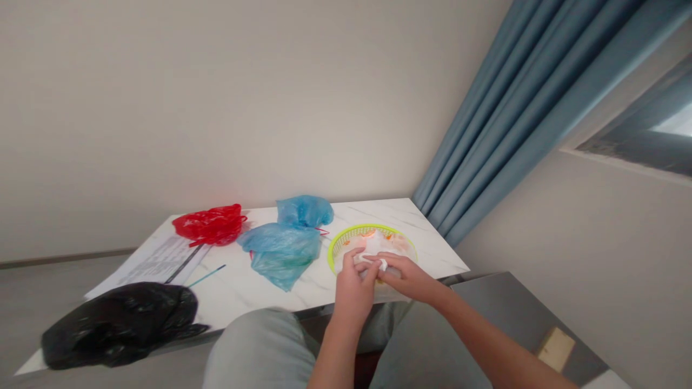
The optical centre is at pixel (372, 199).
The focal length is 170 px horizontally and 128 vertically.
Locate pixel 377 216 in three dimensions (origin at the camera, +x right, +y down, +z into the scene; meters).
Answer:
(0.028, 0.121, 0.921)

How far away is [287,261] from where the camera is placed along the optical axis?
56.5cm

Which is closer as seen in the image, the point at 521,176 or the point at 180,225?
the point at 521,176

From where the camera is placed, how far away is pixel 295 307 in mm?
516

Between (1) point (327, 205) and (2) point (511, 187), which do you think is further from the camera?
(1) point (327, 205)

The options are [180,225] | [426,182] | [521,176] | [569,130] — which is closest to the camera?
[569,130]

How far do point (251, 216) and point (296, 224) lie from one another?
27.2 centimetres

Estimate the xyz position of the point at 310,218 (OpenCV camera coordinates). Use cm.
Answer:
(-26.4, 10.9, 73.6)

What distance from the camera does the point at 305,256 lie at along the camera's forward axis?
0.61 m

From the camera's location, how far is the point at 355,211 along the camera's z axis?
3.057ft

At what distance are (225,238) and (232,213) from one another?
0.15 m

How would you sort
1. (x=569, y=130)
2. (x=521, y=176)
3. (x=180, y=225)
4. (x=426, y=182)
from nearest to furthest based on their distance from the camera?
(x=569, y=130) < (x=521, y=176) < (x=180, y=225) < (x=426, y=182)

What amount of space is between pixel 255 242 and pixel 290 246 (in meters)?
0.12

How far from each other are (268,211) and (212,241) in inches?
10.17

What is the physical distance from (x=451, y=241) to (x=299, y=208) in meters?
0.78

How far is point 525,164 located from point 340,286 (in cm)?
64.5

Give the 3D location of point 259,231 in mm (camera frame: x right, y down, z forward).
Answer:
(-400, 151, 606)

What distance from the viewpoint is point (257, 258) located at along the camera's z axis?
54.1cm

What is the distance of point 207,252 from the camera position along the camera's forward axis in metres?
0.64

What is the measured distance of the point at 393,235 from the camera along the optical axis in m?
0.53

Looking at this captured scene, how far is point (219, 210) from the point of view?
0.75 m

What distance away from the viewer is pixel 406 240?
1.677 feet
